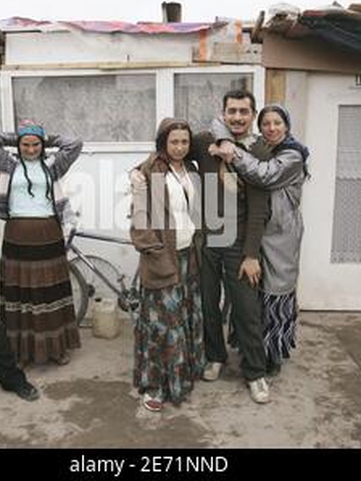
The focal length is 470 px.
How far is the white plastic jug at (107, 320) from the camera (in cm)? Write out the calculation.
Edge pixels: (105, 297), (105, 338)
Actual size ≈ 38.7 cm
Apparent size = 338 − 297 = 41 px
Depth = focal length × actual size ÷ apparent size = 470 × 38.7 ÷ 41 = 443.6 cm
